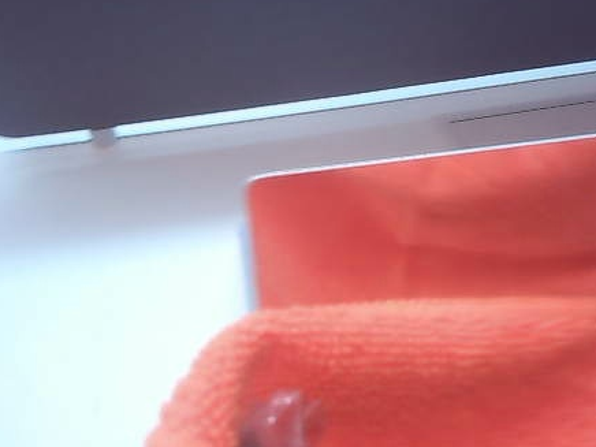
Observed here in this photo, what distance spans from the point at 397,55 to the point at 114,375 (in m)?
0.36

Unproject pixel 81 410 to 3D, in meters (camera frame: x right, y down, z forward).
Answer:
(-0.135, 0.116, 0.388)

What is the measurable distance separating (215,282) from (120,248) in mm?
84

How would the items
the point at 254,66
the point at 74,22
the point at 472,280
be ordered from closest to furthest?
the point at 472,280 → the point at 74,22 → the point at 254,66

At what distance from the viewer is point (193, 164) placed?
0.55m

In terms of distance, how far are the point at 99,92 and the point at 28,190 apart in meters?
0.10

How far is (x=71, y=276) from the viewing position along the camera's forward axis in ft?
1.51

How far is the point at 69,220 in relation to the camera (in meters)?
0.50

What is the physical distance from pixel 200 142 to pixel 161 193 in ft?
0.23

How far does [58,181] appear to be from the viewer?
0.53 meters

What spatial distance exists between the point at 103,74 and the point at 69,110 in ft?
0.16

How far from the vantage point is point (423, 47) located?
0.55 meters

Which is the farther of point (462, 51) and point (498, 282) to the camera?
point (462, 51)

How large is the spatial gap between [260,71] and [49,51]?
0.17 metres

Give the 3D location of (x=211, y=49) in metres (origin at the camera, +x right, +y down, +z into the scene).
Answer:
(-0.072, -0.144, 0.512)

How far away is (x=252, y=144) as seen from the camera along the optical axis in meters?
0.57

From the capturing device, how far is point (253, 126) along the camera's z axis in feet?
1.91

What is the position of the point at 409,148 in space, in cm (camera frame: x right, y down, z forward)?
(10.0, -6.8, 55.7)

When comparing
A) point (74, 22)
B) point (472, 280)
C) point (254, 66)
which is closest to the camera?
point (472, 280)

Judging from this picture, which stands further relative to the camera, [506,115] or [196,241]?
[506,115]

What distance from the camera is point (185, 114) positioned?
21.85 inches

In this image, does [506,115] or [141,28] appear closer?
[141,28]

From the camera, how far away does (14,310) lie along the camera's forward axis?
44.1 centimetres
